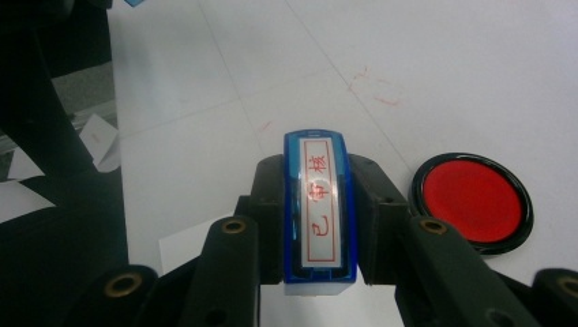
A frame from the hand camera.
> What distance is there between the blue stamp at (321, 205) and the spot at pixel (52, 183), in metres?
around 0.337 m
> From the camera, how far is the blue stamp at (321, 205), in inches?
around 3.2 in
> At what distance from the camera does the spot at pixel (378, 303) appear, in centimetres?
around 16.6 cm
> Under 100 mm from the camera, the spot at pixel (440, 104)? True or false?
false
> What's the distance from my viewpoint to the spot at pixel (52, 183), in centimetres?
around 30.4 cm
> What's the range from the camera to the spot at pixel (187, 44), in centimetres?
around 31.0 cm
